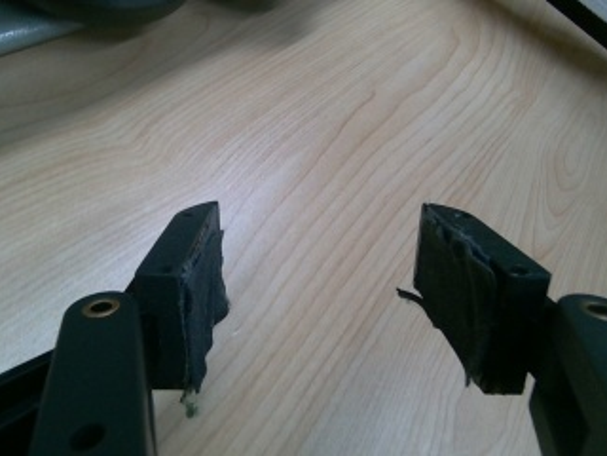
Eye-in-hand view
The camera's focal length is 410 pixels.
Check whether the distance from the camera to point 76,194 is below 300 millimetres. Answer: Yes
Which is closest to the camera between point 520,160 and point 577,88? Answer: Point 520,160
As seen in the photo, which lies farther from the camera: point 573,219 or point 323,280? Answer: Point 573,219
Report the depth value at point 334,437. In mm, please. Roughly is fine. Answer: 141 millimetres
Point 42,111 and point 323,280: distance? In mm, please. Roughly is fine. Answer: 130 millimetres
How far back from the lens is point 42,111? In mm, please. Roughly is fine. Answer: 155 millimetres
